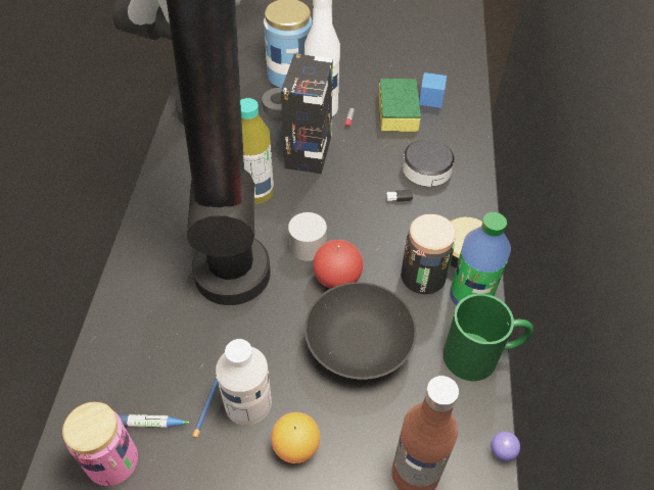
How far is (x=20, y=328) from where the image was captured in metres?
1.823

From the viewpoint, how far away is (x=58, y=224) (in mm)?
2045

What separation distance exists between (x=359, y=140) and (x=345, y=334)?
1.313ft

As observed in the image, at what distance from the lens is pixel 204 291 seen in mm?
974

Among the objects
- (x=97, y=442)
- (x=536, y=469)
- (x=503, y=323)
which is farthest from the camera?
(x=536, y=469)

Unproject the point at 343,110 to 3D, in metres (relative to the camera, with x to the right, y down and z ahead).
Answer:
(0.031, -0.248, 1.251)

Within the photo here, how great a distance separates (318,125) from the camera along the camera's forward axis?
1.065 m

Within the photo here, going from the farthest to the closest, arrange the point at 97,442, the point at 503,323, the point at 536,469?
the point at 536,469 → the point at 503,323 → the point at 97,442

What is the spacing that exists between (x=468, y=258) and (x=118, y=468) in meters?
0.508

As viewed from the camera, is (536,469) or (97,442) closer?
(97,442)

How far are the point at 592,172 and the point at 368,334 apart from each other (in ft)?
1.693

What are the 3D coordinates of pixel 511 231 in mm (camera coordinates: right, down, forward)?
(482, -36, 1762)

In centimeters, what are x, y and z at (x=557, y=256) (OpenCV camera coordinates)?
(45.4, 2.3, 132.6)

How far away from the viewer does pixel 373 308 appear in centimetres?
97.1

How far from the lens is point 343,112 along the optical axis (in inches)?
49.12

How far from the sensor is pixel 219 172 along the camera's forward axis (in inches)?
31.48

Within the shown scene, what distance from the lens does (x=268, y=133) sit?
102.2cm

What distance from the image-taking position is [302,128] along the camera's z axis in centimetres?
107.6

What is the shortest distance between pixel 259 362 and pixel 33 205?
154.3cm

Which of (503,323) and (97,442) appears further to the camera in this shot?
(503,323)

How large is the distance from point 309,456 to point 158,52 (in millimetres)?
2090

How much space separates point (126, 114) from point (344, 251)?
1.622 m
